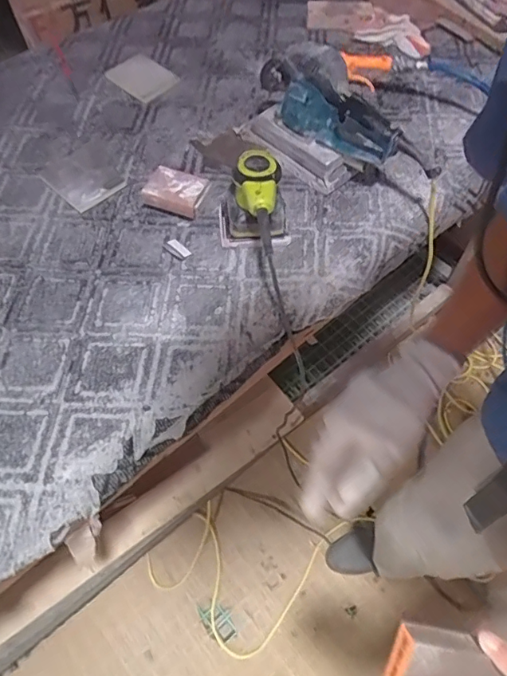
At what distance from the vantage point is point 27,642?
3.510 feet

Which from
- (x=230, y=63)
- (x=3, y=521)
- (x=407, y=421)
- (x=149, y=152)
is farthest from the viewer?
(x=230, y=63)

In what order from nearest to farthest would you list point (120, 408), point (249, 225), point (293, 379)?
point (120, 408), point (249, 225), point (293, 379)

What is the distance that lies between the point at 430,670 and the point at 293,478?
1001mm

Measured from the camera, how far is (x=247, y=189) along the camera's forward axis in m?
0.714

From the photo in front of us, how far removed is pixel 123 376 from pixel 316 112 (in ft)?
1.765

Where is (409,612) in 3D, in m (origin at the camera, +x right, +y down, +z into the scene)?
(0.391, 0.689, 1.229)

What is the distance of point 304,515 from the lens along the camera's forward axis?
133.6 centimetres

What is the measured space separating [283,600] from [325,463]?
0.972 metres

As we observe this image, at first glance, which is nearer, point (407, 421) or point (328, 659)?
point (407, 421)

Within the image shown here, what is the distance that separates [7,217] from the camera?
85.8cm

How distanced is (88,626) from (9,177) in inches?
41.76

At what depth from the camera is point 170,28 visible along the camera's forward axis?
3.798 feet

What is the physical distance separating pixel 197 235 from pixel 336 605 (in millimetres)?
991

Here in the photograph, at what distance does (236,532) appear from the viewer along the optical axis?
131.7 cm

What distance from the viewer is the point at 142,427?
654mm

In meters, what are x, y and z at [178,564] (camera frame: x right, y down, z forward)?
(-0.194, 0.584, 1.262)

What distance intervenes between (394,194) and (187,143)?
0.413m

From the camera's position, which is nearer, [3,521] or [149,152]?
[3,521]

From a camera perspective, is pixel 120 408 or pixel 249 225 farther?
pixel 249 225

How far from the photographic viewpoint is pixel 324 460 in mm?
444

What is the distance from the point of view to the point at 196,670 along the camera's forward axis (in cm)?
117.2

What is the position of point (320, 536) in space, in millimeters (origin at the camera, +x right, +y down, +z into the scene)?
(177, 528, 1305)
